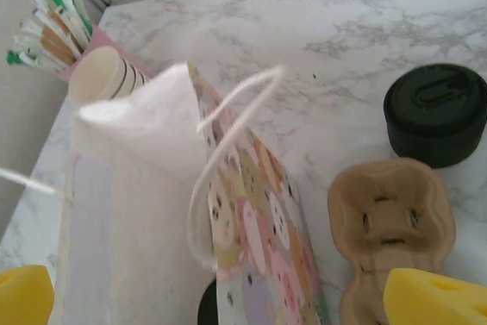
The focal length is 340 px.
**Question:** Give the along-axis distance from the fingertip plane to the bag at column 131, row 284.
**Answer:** ~0.134 metres.

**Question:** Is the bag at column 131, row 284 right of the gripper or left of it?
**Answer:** Left.

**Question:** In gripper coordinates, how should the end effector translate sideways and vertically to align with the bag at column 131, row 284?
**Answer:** Left 0.071 metres, down 0.139 metres.

